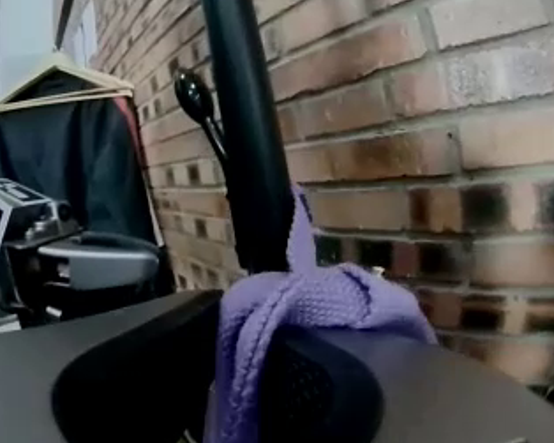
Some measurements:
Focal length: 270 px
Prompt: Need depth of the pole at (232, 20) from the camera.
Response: Approximately 9.2 centimetres.

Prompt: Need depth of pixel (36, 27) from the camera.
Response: Approximately 133.0 centimetres.

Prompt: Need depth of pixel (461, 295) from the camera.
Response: Approximately 29.2 centimetres.

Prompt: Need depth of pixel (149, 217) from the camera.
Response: Approximately 69.9 centimetres.

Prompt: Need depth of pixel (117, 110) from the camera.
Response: Approximately 61.9 centimetres.

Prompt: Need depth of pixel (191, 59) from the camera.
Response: Approximately 44.3 centimetres.

